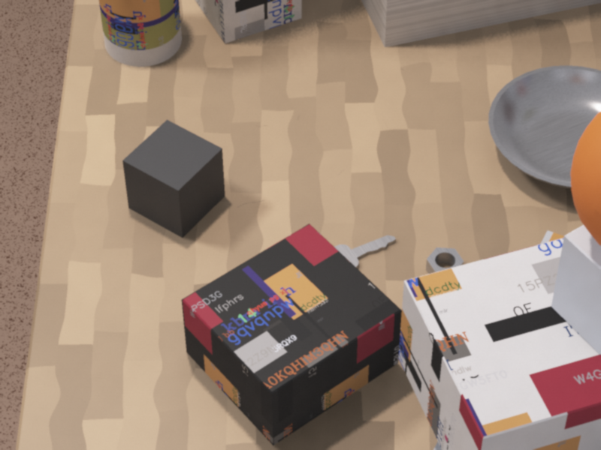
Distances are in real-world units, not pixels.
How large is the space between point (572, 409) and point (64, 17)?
61.69 inches

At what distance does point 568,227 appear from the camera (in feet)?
3.194

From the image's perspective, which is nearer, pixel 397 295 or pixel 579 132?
pixel 397 295

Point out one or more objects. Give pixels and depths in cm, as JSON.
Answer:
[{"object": "box", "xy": [291, 332], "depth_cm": 85.7}]

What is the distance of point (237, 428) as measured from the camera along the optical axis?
0.876m

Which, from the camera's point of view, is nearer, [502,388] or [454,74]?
[502,388]

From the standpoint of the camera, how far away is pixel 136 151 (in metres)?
0.958

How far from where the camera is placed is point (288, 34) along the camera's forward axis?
1.093 meters

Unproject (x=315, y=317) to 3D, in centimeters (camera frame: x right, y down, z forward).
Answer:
(0.8, 5.1, 86.4)

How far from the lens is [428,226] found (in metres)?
0.974

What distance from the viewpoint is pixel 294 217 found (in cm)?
98.0

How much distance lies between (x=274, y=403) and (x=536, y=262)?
0.160 meters

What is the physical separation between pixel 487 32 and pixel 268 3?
0.153m

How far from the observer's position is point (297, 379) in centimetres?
83.9

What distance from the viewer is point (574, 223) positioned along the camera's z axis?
0.975 meters

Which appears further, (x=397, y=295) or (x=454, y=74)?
(x=454, y=74)

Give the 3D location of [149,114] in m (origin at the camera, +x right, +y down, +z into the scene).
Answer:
(-0.099, -0.073, 1.041)

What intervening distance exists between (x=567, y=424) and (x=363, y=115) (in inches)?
13.92
